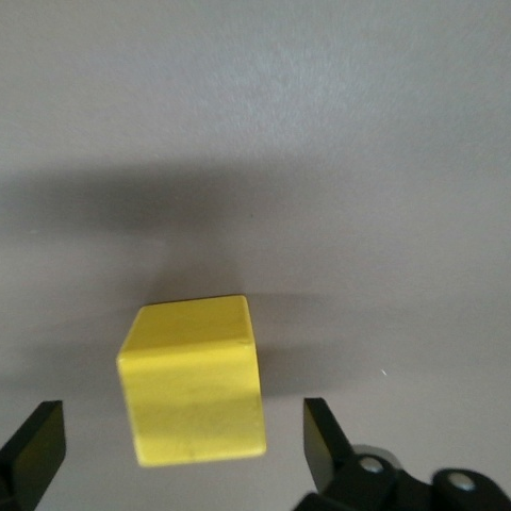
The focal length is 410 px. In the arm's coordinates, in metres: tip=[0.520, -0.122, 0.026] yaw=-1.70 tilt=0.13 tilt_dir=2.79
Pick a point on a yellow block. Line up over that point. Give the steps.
Yellow block: at (194, 379)
Spot straight below the gripper: (184, 407)
Offset right in the picture: about 0.005 m
Offset up in the picture: about 0.019 m
Picture right, in the arm's axes = (cos(yaw), sin(yaw)) = (cos(-1.70), sin(-1.70)) = (-0.129, -0.992)
Picture up, in the arm's axes = (-sin(yaw), cos(yaw)) = (0.992, -0.129)
Move = offset right * picture right + offset up * picture up = 0.005 * (-0.129, -0.992) + 0.019 * (0.992, -0.129) = (0.018, -0.007) m
New position = tip + move = (0.520, -0.122) + (0.018, -0.007) = (0.538, -0.129) m
Distance to move = sqrt(0.018^2 + (-0.007)^2) = 0.019 m
Lined up to begin with (within 0.02 m)? 0.019 < 0.02, so yes
